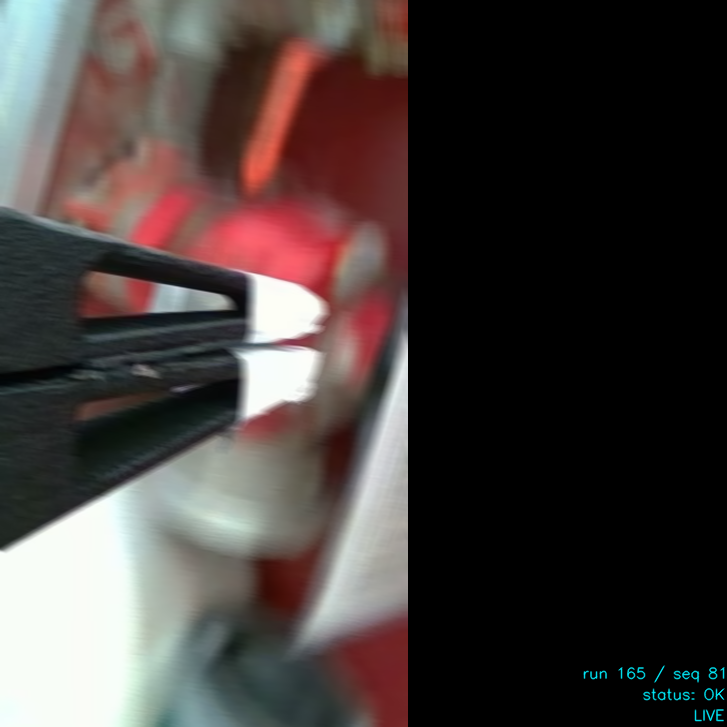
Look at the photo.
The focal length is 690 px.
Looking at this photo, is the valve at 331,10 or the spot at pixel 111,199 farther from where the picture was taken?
spot at pixel 111,199
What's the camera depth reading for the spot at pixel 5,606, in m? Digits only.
0.458
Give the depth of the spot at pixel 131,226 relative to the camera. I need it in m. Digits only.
0.394
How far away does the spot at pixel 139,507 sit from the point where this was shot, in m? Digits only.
0.400
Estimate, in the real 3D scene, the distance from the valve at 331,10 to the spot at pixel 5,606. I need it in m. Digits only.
0.392
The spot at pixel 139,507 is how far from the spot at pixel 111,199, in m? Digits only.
0.177
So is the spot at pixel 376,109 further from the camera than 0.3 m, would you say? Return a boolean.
True
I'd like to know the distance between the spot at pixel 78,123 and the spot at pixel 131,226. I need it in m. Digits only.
0.076
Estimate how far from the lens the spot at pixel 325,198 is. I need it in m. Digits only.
0.441
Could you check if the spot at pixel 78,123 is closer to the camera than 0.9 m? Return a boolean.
True
